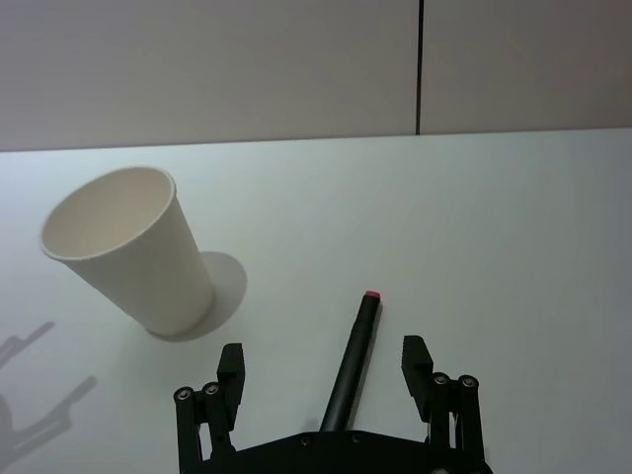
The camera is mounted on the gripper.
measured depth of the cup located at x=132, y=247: 23.4 centimetres
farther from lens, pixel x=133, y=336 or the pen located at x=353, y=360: pixel x=133, y=336
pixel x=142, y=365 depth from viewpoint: 30.8 centimetres
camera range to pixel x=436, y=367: 27.2 centimetres
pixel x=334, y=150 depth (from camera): 45.5 centimetres
